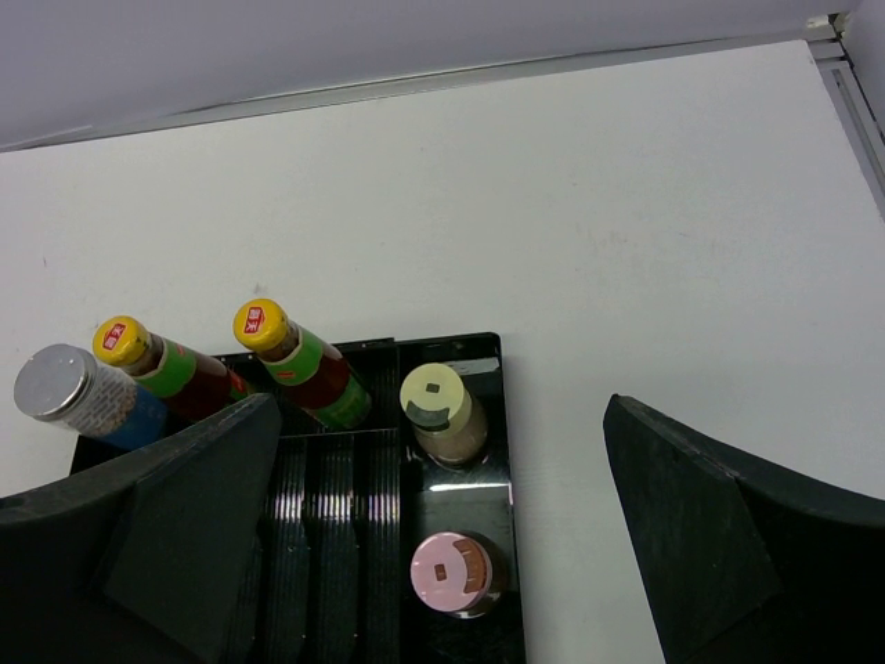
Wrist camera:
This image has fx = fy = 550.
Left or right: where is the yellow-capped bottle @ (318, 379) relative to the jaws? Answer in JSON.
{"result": "left"}
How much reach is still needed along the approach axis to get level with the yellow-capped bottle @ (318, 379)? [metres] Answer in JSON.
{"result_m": 0.149}
